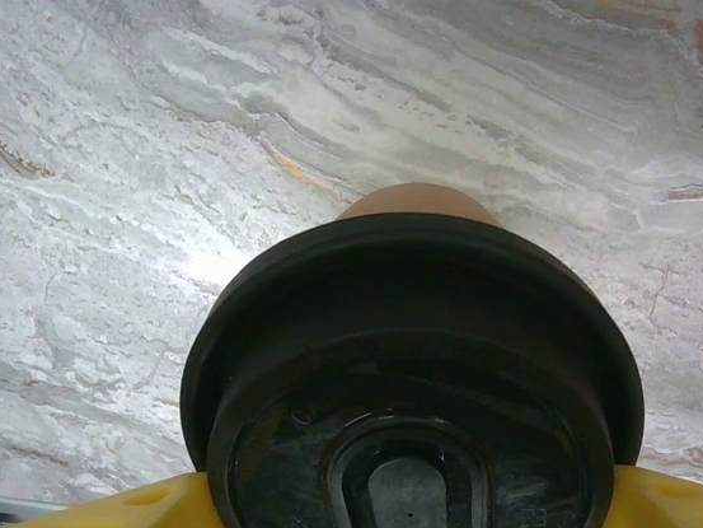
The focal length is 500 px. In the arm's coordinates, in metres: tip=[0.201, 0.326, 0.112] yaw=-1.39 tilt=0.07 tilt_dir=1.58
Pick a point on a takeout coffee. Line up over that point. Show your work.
Takeout coffee: at (411, 421)
Going straight down, the gripper lands at: (411, 494)
Offset right in the picture ≈ 0.000 m
Offset up in the picture ≈ 0.024 m
Picture right, in the arm's axes = (cos(yaw), sin(yaw)) = (cos(-1.39), sin(-1.39)) = (0.180, -0.984)
Picture up, in the arm's axes = (-sin(yaw), cos(yaw)) = (0.984, 0.180)
Move = offset right * picture right + offset up * picture up = 0.000 * (0.180, -0.984) + 0.024 * (0.984, 0.180) = (0.024, 0.004) m
Goal = tip + move = (0.201, 0.326) + (0.024, 0.004) = (0.225, 0.330) m
Distance to move = sqrt(0.024^2 + 0.004^2) = 0.024 m
Already lined up (within 0.02 m)? 0.024 >= 0.02, so no
